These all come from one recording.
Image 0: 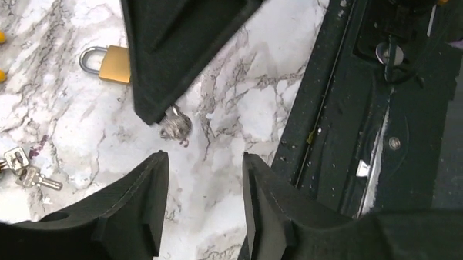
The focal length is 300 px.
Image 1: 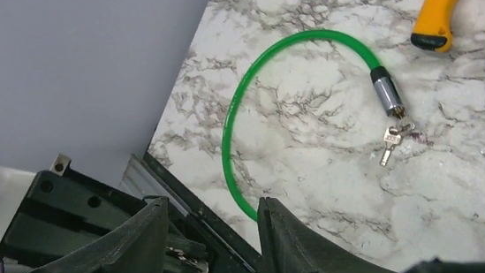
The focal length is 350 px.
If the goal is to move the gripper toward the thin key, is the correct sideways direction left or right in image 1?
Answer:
right
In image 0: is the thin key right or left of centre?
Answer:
left
